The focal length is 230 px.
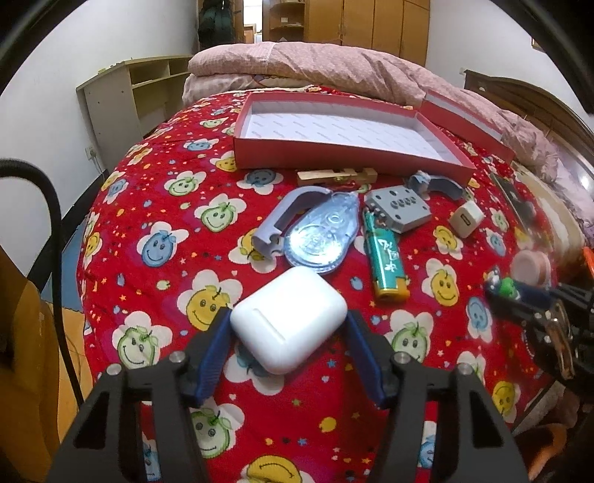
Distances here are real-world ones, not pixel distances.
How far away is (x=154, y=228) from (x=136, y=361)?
3.91 inches

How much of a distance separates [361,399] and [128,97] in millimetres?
1438

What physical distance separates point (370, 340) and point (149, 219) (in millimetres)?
176

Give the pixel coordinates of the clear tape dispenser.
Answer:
[323, 238]

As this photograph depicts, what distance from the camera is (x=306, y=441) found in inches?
3.29

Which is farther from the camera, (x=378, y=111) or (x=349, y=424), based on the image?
(x=378, y=111)

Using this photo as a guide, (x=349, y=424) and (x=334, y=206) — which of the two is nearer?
(x=349, y=424)

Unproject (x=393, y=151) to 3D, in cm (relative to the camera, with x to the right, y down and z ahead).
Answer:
(9.8, -9.5, 17.9)

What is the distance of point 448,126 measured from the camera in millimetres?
378

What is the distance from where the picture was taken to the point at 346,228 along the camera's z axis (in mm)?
154

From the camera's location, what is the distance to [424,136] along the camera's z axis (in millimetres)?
284

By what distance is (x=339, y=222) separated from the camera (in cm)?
15.6

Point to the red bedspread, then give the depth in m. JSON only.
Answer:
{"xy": [156, 208], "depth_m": 0.167}

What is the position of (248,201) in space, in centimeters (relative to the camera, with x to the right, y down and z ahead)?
(-3.1, -4.2, 17.8)

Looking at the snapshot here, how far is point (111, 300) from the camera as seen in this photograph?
0.117 meters

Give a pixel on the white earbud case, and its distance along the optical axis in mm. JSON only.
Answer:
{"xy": [288, 320], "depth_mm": 101}

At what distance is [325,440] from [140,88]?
1.942 meters

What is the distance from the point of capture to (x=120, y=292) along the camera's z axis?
4.78 inches

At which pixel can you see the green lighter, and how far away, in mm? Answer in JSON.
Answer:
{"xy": [386, 260], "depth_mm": 137}

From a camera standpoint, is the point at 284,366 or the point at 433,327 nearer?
the point at 284,366

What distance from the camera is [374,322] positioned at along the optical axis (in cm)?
12.3
